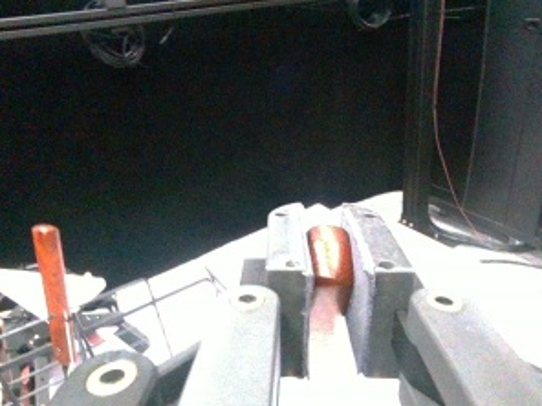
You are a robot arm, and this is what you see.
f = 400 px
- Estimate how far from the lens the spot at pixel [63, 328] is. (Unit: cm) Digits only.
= 27.4
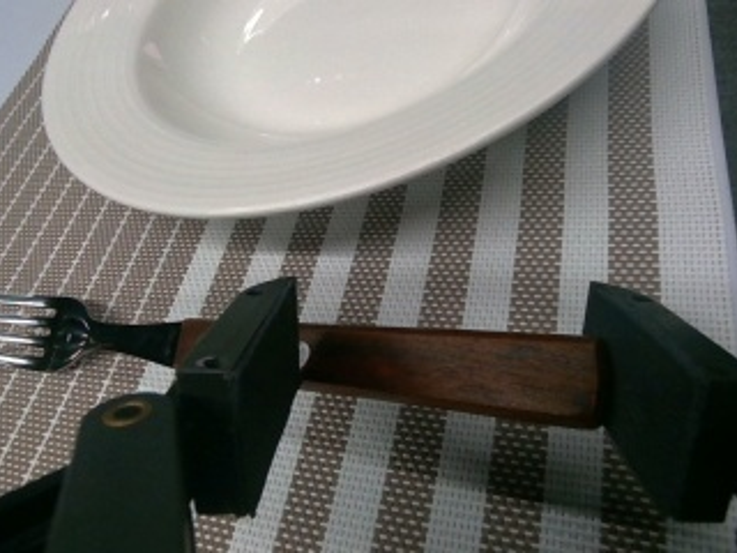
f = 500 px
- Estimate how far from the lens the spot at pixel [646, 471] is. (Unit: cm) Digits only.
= 7.1
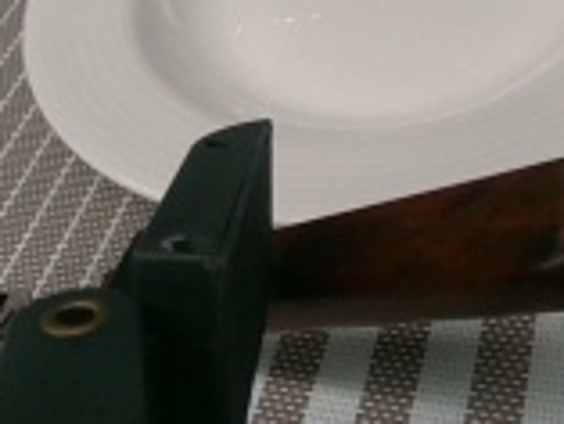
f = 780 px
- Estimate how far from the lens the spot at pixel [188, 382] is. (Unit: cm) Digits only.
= 7.8
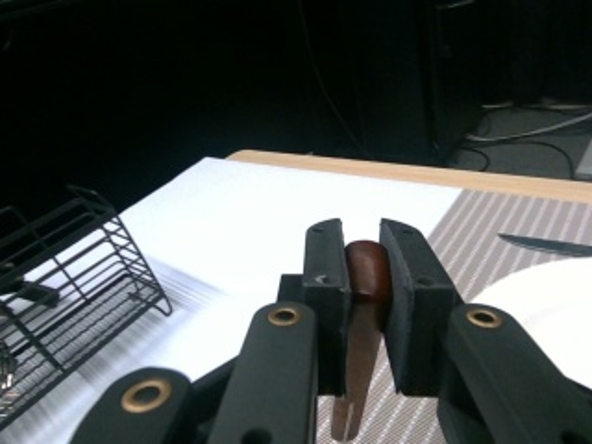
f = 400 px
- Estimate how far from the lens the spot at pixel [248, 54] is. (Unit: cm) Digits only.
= 149.2
